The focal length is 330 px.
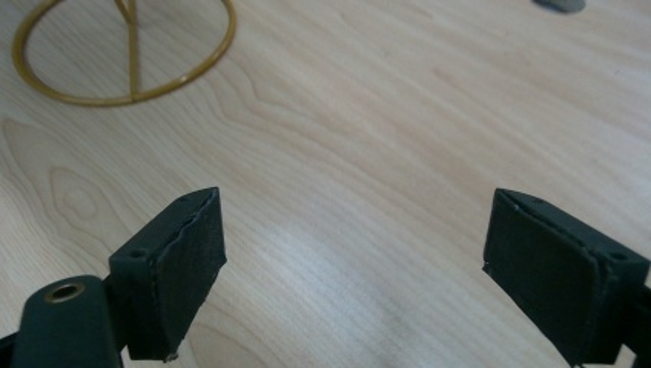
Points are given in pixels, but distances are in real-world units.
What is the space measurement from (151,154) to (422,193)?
163 mm

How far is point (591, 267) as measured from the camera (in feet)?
0.209

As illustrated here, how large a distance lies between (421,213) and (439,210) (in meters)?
0.011

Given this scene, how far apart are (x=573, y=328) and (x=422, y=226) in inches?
4.44

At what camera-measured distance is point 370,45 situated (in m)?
0.253

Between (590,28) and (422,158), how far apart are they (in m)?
0.204

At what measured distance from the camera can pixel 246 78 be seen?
0.233 metres

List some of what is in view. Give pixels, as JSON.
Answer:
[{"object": "small dark round disc", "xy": [561, 5]}]

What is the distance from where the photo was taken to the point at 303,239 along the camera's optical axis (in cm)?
17.6

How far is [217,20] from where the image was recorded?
0.264m

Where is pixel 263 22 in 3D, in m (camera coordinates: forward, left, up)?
(0.265, 0.049, 0.129)

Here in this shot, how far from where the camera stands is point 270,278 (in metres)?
0.165

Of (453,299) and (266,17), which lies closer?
(453,299)

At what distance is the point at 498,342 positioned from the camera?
0.153 metres

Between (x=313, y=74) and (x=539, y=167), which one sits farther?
(x=313, y=74)

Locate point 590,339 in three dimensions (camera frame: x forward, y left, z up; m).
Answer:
(0.065, -0.052, -0.031)

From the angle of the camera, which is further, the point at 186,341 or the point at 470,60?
the point at 470,60

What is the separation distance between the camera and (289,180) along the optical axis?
193 mm
